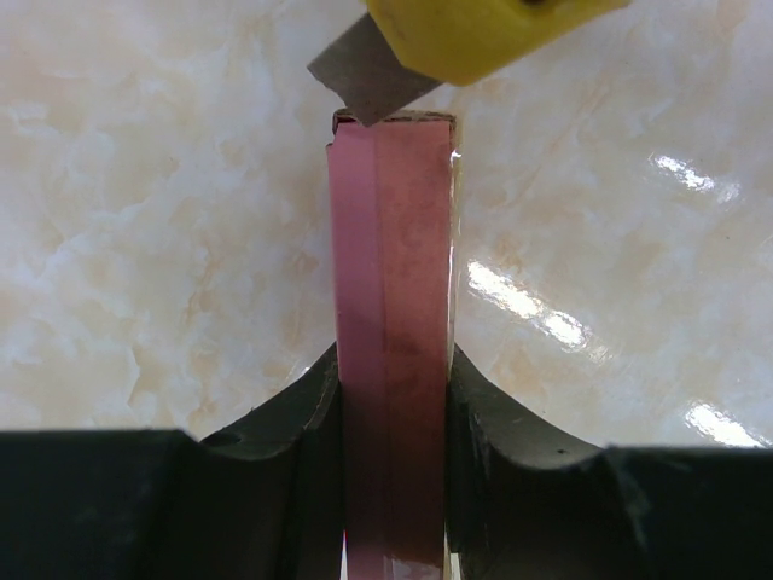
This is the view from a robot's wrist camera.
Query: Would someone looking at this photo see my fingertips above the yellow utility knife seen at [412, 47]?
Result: No.
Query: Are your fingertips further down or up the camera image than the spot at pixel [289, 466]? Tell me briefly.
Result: In the camera image, the fingertips appear further up.
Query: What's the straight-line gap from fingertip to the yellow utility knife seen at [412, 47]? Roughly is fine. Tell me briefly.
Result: Looks like 0.10 meters.
